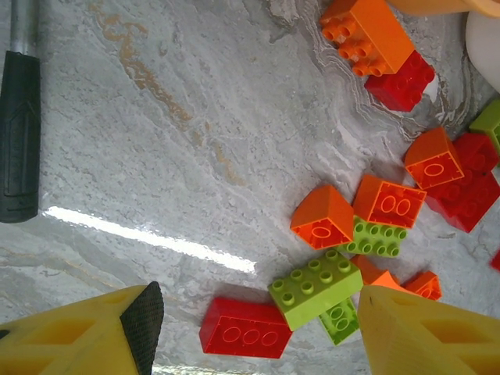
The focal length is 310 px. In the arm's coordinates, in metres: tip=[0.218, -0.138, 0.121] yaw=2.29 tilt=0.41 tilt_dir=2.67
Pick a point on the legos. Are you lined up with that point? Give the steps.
Legos: pixel (325, 286)
Spot straight below the gripper: (191, 196)
Gap right in the image ≈ 0.085 m
Gap up in the image ≈ -0.070 m
Image right, in the arm's axes = (cos(yaw), sin(yaw)) = (cos(2.29), sin(2.29)) = (-0.659, 0.752)
Image up, in the arm's axes = (-sin(yaw), cos(yaw)) = (-0.752, -0.659)
Move = gap right · image right + gap up · image up = 0.085 · (-0.659, 0.752) + (-0.070) · (-0.752, -0.659) = (-0.003, 0.110) m
Target = tip + move = (0.218, -0.138) + (-0.003, 0.110) = (0.215, -0.028) m
Distance to move = √((-0.003)² + 0.110²) = 0.110 m
Lined up (within 0.02 m)? 0.110 ≥ 0.02, so no
